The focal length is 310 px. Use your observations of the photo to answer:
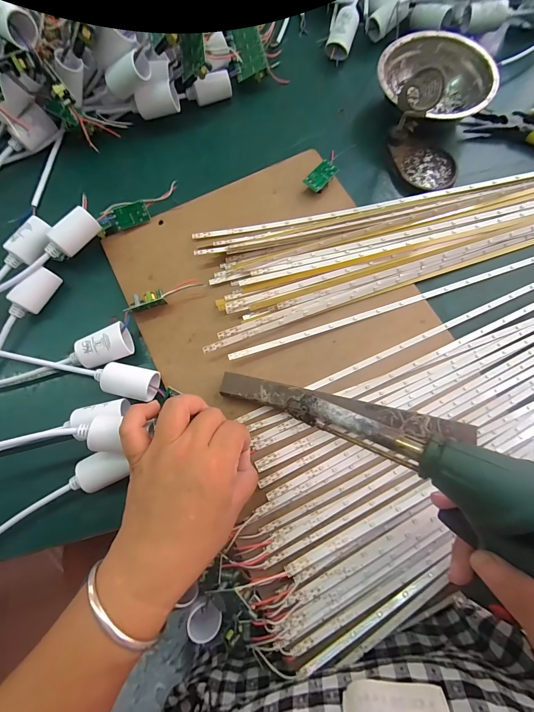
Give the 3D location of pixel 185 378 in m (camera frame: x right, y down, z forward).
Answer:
(-0.076, 0.021, 0.291)

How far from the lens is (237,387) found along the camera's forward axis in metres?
0.273

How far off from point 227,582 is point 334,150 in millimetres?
447

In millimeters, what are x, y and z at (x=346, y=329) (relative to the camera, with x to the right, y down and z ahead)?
(77, -26, 301)

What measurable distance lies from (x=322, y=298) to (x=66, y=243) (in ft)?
0.820

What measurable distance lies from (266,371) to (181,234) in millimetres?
174

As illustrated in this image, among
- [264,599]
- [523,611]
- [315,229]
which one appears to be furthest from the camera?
[315,229]

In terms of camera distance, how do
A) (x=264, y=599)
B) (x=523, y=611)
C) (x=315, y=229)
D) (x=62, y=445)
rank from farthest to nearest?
(x=315, y=229), (x=62, y=445), (x=264, y=599), (x=523, y=611)

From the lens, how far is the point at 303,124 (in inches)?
14.75

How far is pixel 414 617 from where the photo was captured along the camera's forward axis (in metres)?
0.245

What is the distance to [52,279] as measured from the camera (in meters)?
0.307

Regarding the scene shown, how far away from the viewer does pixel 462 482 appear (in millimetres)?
161

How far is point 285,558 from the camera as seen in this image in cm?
25.3

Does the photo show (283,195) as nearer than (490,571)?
No

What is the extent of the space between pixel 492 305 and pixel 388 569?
26.1 centimetres

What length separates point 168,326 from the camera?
1.000 feet

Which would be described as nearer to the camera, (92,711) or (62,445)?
(92,711)

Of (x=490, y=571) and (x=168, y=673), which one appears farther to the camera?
(x=168, y=673)

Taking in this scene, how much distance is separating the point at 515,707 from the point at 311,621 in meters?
0.126

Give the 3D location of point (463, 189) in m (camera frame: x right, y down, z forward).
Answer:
(0.209, -0.178, 0.334)

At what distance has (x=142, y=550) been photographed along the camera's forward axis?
192mm

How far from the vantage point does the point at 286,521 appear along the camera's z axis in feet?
0.854

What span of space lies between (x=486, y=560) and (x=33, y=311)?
0.405 m
